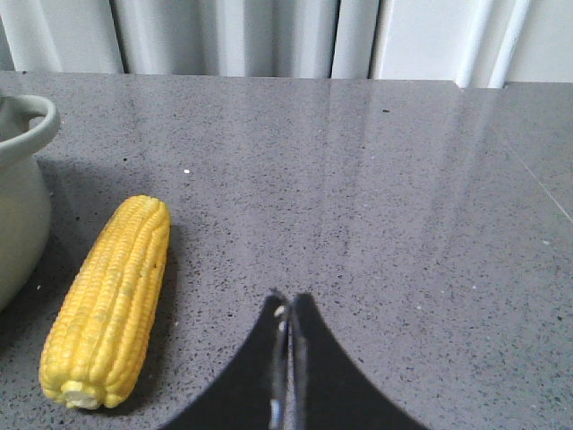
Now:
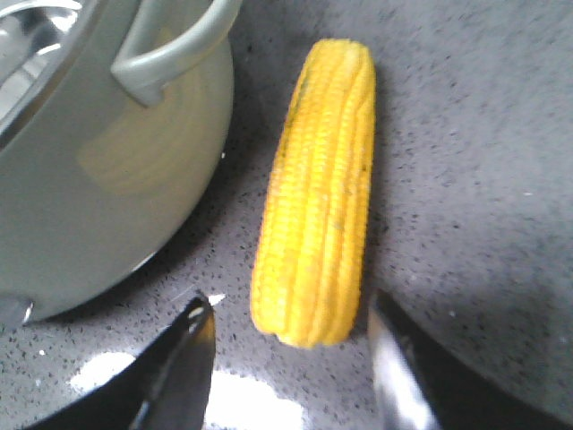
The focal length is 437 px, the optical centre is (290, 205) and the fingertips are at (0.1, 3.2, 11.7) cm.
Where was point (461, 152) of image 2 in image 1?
[234, 270]
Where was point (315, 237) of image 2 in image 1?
[106, 299]
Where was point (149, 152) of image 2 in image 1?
out of view
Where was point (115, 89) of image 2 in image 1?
out of view
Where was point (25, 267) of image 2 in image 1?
out of view
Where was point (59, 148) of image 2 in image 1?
out of view
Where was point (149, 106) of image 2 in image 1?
out of view
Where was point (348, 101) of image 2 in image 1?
[145, 224]
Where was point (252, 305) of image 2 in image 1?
[41, 361]
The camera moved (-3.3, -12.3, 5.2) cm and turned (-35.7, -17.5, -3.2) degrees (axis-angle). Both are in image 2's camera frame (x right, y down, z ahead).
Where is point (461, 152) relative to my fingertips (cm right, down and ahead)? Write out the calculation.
Same point in image 1: (234, 270)
Lens distortion: small
Without the rotation = (234, 270) rotated by (35.7, 17.5, 3.2) degrees = (379, -23)
Parallax in y = -23 - 152 = -175 px
Pixels from centre = -23 - 205 = -228 px
Depth = (focal length · move down - pixels from centre · move ahead) / parallax = (437 · (-12.3) - (-228) · 5.2) / (-175) = (-5375.1 - (-1185.6)) / (-175) = -4189.5 / (-175) = 23.9 cm
Right of the camera = (x - centre x) · depth / focal length = (461 - 290) · 23.9 / 437 = 9.4 cm
Down from the camera = (y - centre y) · depth / focal length = (152 - 205) · 23.9 / 437 = -2.9 cm
Offset = (right, down, depth) - fingertips = (9.4, -2.9, 23.9) - (0.1, 3.2, 11.7) = (9.3, -6.1, 12.2) cm
Between the fingers? no
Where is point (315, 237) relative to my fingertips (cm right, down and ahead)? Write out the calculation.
Same point in image 1: (106, 299)
Lens distortion: small
Without the rotation = (106, 299) rotated by (35.7, 17.5, 3.2) degrees = (249, 9)
Parallax in y = 9 - 237 = -228 px
Pixels from centre = 9 - 205 = -196 px
Depth = (focal length · move down - pixels from centre · move ahead) / parallax = (437 · (-12.3) - (-196) · 5.2) / (-228) = (-5375.1 - (-1019.2)) / (-228) = -4355.9 / (-228) = 19.1 cm
Right of the camera = (x - centre x) · depth / focal length = (315 - 290) · 19.1 / 437 = 1.1 cm
Down from the camera = (y - centre y) · depth / focal length = (237 - 205) · 19.1 / 437 = 1.4 cm
Offset = (right, down, depth) - fingertips = (1.1, 1.4, 19.1) - (0.1, 3.2, 11.7) = (1.0, -1.8, 7.4) cm
Between the fingers? no
